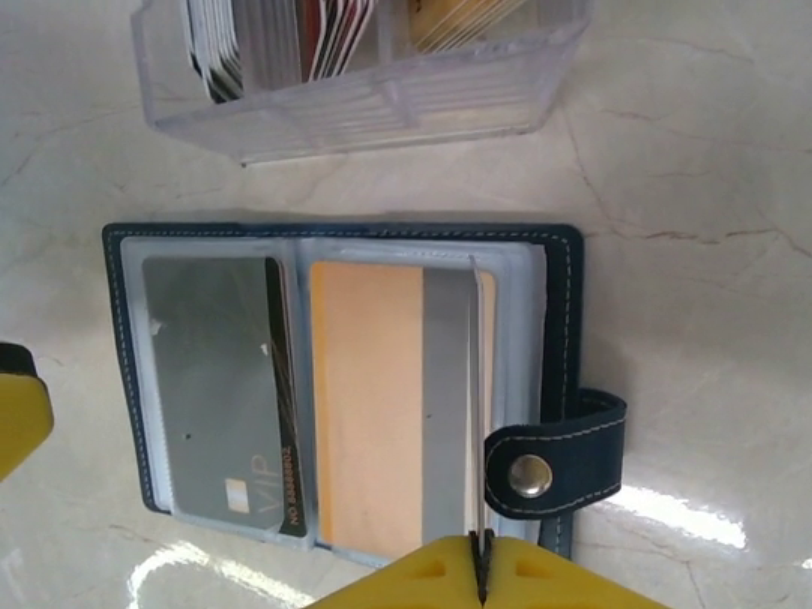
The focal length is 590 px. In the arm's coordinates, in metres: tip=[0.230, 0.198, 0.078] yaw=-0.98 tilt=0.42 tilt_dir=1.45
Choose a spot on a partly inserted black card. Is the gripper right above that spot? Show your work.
Partly inserted black card: pixel (218, 317)
Spot straight below the gripper: (521, 508)
Error right in the picture ≈ -0.101 m
Error up in the picture ≈ 0.031 m
Picture right, in the arm's axes = (cos(yaw), sin(yaw)) = (cos(-0.98), sin(-0.98)) = (0.557, -0.830)
Picture up, in the arm's axes = (-sin(yaw), cos(yaw)) = (0.830, 0.557)
Move = error right × picture right + error up × picture up = -0.101 × (0.557, -0.830) + 0.031 × (0.830, 0.557) = (-0.031, 0.101) m
New position = tip + move = (0.230, 0.198) + (-0.031, 0.101) = (0.199, 0.299) m
Distance to move = √((-0.031)² + 0.101²) = 0.106 m
Lined up (within 0.02 m)? 0.106 ≥ 0.02, so no
